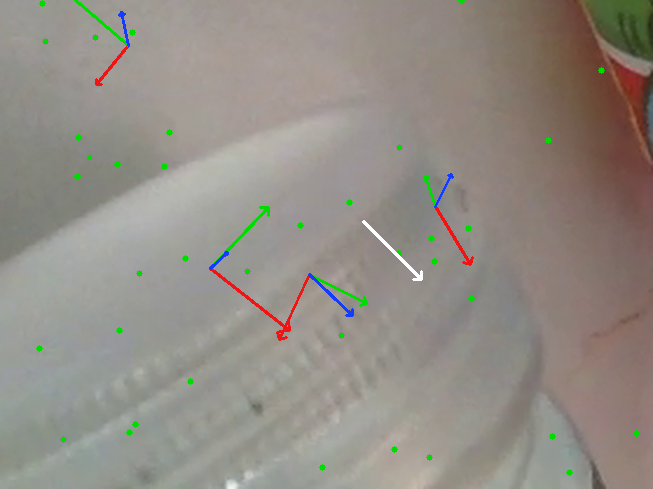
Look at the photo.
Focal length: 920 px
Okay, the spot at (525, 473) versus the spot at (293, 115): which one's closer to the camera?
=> the spot at (525, 473)
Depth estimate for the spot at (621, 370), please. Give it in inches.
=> 4.9in
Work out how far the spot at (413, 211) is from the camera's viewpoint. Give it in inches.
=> 4.2in
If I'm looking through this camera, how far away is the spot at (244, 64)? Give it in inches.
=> 3.9in
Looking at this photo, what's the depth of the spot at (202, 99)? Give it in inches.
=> 3.8in
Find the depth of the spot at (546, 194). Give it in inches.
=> 4.6in
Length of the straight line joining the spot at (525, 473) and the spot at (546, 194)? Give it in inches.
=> 2.4in
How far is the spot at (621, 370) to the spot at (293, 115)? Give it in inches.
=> 2.3in
